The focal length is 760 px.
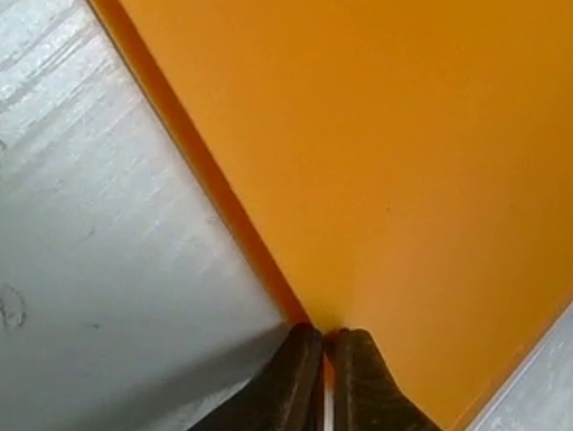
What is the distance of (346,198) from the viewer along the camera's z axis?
0.467ft

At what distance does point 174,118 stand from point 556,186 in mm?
109

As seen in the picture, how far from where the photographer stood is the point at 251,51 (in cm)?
12.1

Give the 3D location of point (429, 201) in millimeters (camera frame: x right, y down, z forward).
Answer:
(30, -3, 157)

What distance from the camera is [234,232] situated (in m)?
0.131

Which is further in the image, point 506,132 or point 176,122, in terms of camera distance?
point 506,132

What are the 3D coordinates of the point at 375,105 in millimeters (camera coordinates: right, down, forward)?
(17, -20, 141)

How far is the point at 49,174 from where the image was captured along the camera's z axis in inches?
4.19

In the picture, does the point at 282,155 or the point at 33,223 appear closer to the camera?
the point at 33,223

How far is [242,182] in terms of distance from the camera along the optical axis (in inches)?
5.01

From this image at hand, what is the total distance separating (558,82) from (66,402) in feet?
0.418

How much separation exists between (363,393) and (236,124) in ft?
0.156

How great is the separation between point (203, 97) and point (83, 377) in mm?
47

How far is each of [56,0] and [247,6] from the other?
3.0 centimetres

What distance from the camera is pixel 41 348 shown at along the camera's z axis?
0.114 metres

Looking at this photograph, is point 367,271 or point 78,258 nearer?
point 78,258

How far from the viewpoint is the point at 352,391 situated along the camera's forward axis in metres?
0.103

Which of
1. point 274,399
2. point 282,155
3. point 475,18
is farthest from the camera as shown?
point 475,18

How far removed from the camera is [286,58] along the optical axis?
0.126 meters

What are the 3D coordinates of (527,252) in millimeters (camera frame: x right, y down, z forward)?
(61, 9, 185)

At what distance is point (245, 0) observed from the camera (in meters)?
0.118

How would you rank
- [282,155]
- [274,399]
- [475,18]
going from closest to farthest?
[274,399] → [282,155] → [475,18]

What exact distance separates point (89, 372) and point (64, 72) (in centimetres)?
4.6
